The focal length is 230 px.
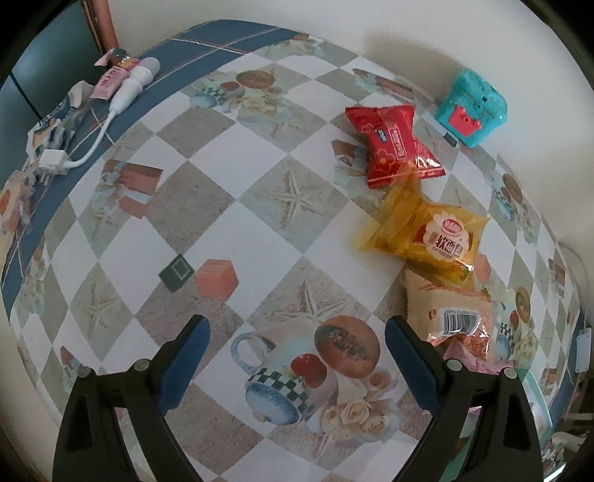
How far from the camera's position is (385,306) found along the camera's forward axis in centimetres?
15.9

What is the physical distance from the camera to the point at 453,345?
0.425ft

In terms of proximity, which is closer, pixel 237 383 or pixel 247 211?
pixel 237 383

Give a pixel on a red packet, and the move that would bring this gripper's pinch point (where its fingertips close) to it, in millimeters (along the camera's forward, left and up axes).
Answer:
(391, 147), offset (30, -79, 124)

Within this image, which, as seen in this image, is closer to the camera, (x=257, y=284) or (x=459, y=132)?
(x=257, y=284)

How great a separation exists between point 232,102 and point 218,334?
0.23 metres

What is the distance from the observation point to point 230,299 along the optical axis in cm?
15.1

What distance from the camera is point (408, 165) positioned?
0.16 metres

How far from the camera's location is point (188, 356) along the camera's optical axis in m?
0.08

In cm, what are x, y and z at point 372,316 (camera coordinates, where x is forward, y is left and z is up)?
(15.6, -5.6, -4.5)

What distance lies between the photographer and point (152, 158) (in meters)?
0.17

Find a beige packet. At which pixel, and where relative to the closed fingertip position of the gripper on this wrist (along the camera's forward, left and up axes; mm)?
(449, 312), offset (-9, -100, -3)

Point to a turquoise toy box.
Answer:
[471,108]

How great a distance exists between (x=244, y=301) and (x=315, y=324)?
51mm

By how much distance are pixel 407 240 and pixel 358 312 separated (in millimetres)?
61

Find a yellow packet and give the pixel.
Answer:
[427,237]

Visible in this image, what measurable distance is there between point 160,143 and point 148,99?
0.355 feet

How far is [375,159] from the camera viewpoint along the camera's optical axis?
16.9 cm

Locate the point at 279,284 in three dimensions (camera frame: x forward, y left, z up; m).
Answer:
(0.157, 0.012, -0.020)

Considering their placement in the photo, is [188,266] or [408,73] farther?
[408,73]

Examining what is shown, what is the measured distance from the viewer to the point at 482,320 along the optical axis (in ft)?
0.39
